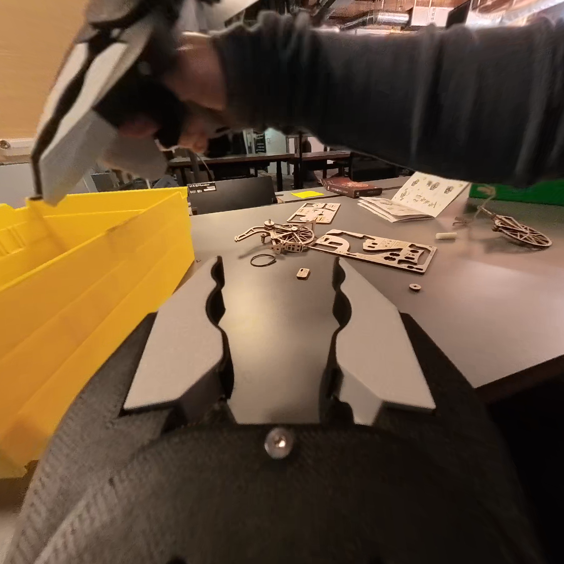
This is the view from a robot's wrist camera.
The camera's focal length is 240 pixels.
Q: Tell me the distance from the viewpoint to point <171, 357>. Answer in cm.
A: 7 centimeters
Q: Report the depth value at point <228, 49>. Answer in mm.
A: 166 millimeters
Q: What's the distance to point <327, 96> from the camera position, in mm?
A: 185 millimeters
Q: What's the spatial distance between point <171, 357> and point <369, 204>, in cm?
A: 57 centimeters
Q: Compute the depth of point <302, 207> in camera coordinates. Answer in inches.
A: 23 inches
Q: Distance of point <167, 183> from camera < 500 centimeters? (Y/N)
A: Y
